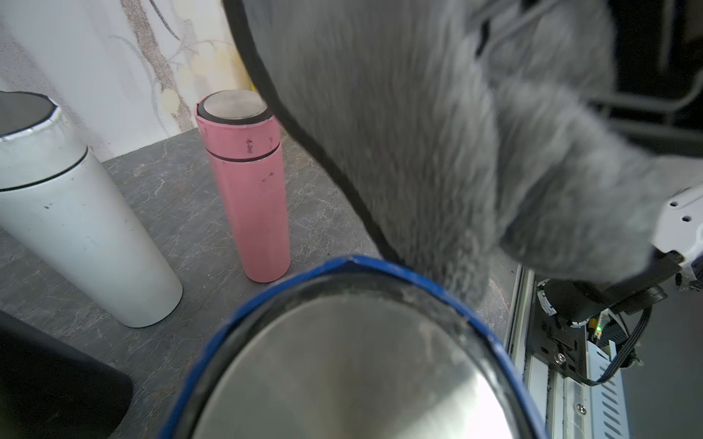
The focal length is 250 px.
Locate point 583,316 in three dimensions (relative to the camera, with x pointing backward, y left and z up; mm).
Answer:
(-334, -309, -127)

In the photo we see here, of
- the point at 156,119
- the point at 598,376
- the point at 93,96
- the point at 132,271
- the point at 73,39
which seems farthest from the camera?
the point at 156,119

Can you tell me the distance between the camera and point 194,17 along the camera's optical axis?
0.495 m

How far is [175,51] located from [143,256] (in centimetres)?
46.0

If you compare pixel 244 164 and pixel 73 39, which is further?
pixel 73 39

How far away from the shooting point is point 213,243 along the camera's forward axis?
364 mm

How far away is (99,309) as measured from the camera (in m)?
0.283

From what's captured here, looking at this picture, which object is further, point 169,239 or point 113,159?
point 113,159

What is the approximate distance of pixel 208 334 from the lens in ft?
0.928

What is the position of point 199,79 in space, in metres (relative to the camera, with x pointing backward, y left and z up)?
(-0.550, 0.355, 0.289)

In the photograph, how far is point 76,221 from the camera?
0.571 ft

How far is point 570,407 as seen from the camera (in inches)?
11.74

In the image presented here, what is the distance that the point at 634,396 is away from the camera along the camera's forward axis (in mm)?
319

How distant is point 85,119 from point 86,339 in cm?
37.0

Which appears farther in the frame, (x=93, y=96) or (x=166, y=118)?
(x=166, y=118)

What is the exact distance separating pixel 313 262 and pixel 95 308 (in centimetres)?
25.5

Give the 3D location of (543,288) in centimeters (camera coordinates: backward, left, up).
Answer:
(-38.6, -29.2, -10.6)

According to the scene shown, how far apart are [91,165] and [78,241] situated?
5.5 centimetres

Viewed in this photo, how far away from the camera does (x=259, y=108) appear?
202 mm

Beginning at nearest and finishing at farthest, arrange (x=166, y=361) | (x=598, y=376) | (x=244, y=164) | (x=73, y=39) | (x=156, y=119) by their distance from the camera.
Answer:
(x=244, y=164), (x=166, y=361), (x=598, y=376), (x=73, y=39), (x=156, y=119)

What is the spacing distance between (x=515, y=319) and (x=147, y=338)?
1.567ft

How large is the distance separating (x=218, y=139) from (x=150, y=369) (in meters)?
0.239

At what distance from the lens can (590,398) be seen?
309 millimetres
